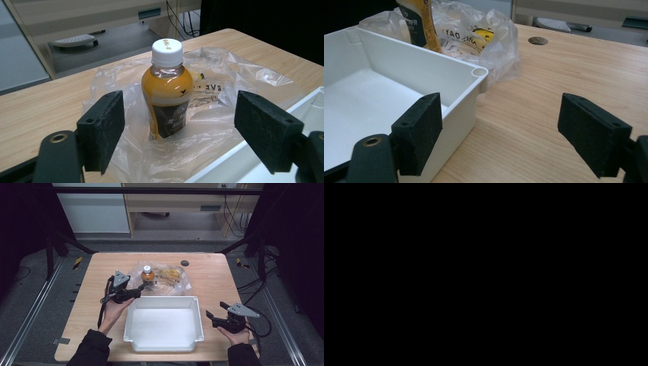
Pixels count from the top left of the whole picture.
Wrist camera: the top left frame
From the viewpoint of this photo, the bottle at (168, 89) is 6.5 in away.
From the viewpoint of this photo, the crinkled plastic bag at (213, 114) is 6.9 in away.
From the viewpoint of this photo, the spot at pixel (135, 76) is 11.8 in away.
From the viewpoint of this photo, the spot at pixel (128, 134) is 7.8 in away.
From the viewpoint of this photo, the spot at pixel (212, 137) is 6.5 in away.
